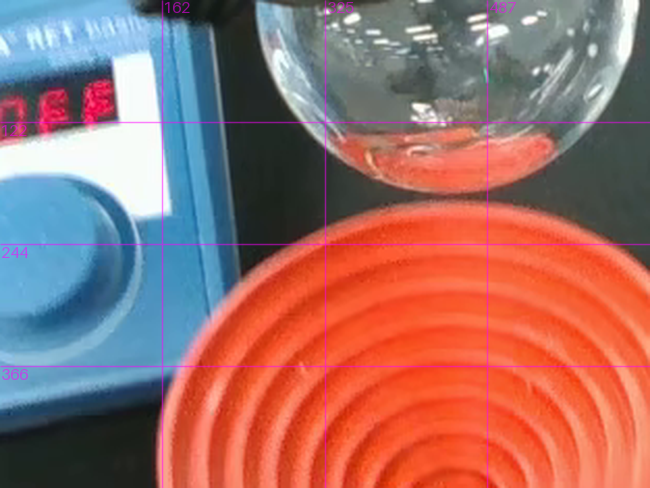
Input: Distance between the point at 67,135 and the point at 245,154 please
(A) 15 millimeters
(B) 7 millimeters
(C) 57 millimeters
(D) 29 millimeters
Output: C
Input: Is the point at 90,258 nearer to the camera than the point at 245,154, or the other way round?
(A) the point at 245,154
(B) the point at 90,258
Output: B
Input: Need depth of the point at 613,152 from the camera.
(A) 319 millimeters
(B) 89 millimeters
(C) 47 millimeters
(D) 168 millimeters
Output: A
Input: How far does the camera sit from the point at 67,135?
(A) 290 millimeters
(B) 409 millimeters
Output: A
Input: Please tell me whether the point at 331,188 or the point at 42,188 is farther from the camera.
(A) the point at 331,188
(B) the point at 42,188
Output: A
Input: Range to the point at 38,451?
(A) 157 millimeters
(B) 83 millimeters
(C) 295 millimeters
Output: C
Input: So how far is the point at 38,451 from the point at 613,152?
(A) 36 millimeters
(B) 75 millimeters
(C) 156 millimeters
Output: C
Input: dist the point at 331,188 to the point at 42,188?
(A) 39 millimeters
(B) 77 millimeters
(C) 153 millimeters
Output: B
